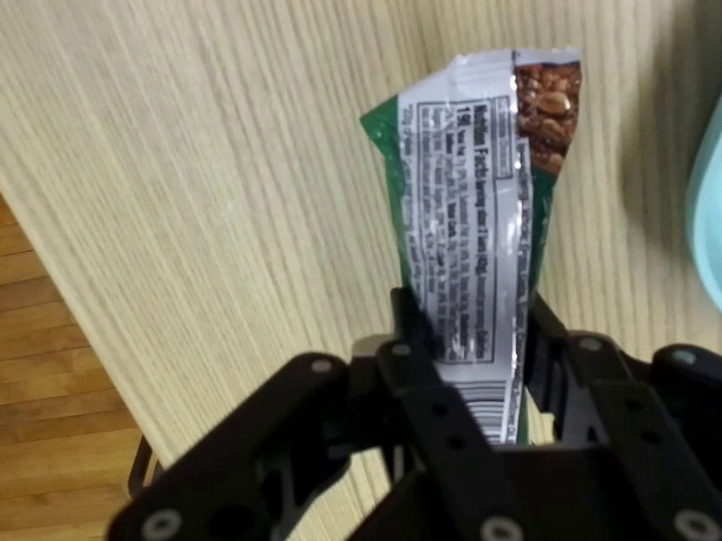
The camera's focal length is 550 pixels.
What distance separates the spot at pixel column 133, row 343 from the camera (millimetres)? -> The camera is 251 mm from the spot at pixel column 133, row 343.
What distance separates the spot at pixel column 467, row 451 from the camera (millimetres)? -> The camera is 84 mm from the spot at pixel column 467, row 451.
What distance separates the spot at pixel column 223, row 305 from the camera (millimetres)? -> The camera is 238 mm from the spot at pixel column 223, row 305.
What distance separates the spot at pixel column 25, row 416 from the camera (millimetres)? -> The camera is 1315 mm from the spot at pixel column 25, row 416.
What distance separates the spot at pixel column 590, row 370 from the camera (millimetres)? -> The camera is 113 mm from the spot at pixel column 590, row 370.
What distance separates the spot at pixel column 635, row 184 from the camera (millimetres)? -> The camera is 200 mm from the spot at pixel column 635, row 184.
